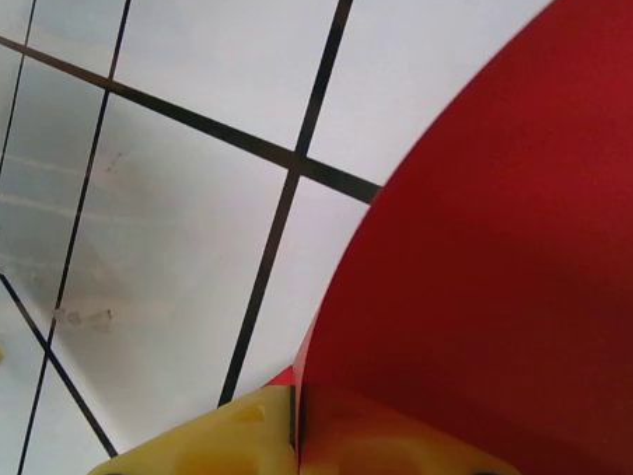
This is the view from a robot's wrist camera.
Q1. I want to know how far the red paper at (539, 222) is from the camera.
1. 1 in 2. 3 in
A1. 2. 3 in

Q2. Report the depth value at the surface at (30, 370).
1. 8 in 2. 6 in
A2. 1. 8 in

Q3. Is the surface at (539, 289) more in the foreground than the surface at (203, 397)?
1. No 2. Yes
A3. 2. Yes

Q4. how far is the red paper at (539, 222) from the surface at (203, 397) in real life
1. 4 in 2. 2 in
A4. 1. 4 in

Q5. What's the camera depth reading for the surface at (376, 163)?
1. 2 in 2. 4 in
A5. 2. 4 in

